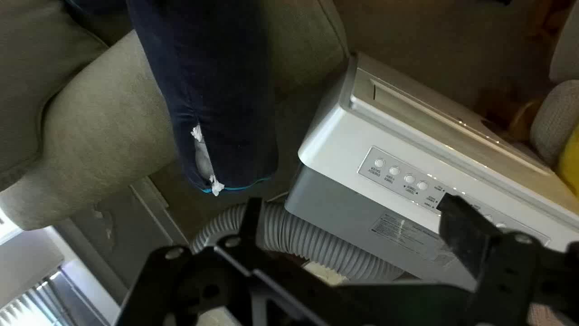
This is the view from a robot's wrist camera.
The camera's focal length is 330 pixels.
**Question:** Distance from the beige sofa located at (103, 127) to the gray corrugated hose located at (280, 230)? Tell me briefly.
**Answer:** About 45.0 cm, straight-line.

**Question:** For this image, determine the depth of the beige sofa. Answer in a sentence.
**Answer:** The depth is 68.2 cm.

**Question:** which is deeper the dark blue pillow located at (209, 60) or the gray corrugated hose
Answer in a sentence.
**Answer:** The gray corrugated hose sits farther back.

